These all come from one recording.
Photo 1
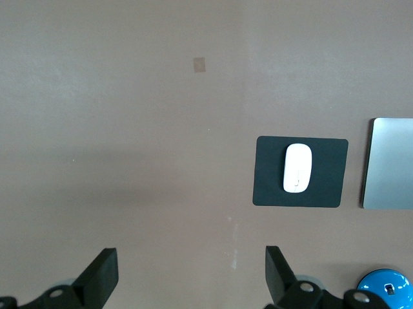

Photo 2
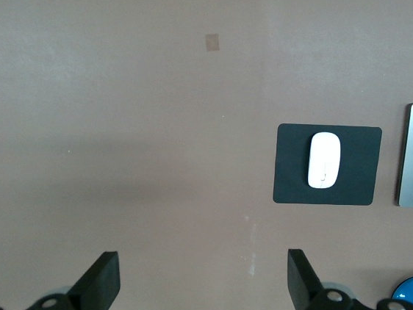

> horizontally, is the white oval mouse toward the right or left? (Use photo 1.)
right
